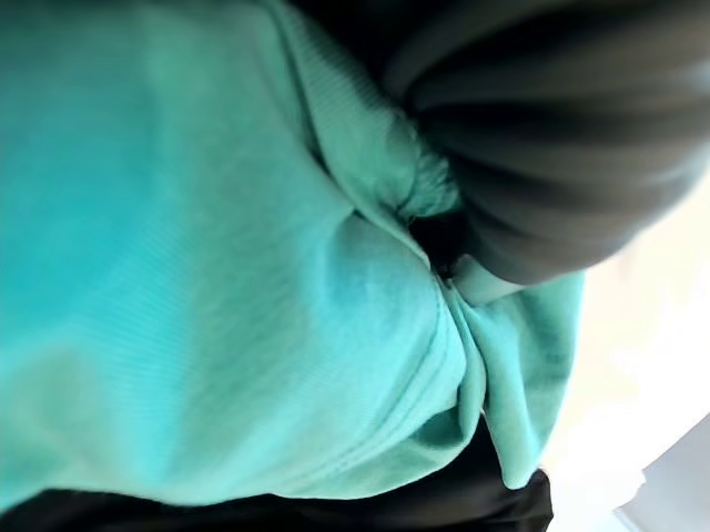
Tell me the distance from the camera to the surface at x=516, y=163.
6.4 cm.
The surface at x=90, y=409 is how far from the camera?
6.0 cm.
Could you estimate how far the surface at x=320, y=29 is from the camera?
6.1 cm.
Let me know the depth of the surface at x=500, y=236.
7.9 cm.
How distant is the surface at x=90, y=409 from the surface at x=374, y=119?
7.7 cm.
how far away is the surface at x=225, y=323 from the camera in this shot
6.4 cm.
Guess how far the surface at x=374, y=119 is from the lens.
7.0 cm.
